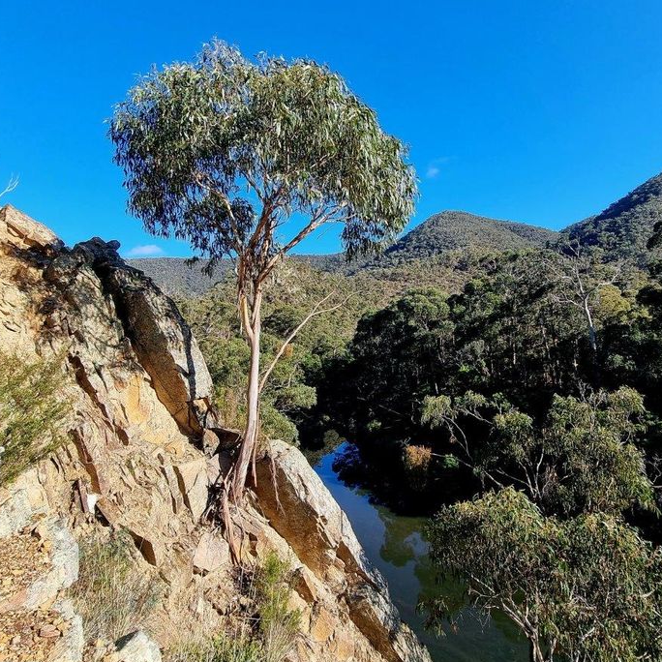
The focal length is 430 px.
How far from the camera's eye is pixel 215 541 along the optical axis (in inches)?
238

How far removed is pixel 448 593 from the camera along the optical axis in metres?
12.5

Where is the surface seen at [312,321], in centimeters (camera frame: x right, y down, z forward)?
(-213, -112, 4777)

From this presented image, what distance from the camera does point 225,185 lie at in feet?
23.9

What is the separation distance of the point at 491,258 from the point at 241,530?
1309 inches

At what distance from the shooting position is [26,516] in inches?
141

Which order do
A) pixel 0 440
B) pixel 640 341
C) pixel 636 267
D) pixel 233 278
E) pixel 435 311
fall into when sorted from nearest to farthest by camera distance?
1. pixel 0 440
2. pixel 233 278
3. pixel 640 341
4. pixel 435 311
5. pixel 636 267

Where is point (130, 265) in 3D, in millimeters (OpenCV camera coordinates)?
(-3714, -1220, 7787)

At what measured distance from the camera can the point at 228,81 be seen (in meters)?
6.61

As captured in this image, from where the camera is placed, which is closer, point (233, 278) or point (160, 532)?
point (160, 532)

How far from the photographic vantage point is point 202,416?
7.25 meters

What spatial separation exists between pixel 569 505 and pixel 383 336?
69.9 ft

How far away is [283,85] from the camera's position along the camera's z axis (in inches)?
246

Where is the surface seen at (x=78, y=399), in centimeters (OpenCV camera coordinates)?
(-343, 92, 582)

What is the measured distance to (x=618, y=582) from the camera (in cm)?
533

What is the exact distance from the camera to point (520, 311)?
69.5 feet

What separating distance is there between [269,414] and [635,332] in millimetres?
15276

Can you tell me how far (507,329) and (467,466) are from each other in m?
7.78

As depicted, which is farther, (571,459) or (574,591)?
(571,459)

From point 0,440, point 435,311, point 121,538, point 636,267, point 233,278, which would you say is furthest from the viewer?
point 636,267

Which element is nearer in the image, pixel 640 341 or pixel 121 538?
pixel 121 538

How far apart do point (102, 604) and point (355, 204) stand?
6159 millimetres

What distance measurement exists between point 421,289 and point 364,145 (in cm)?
2467
